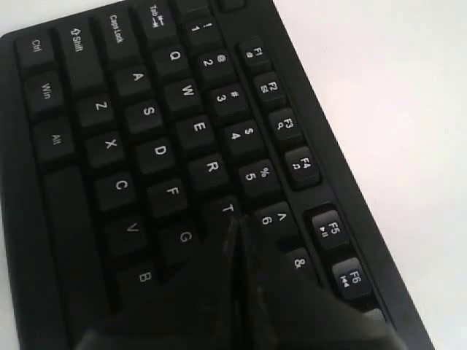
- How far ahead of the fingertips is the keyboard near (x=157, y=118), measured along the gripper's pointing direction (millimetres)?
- Around 51 mm forward.
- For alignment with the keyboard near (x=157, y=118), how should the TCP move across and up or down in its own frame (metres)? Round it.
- It's 0.03 m to the left and 0.04 m up in the gripper's frame.
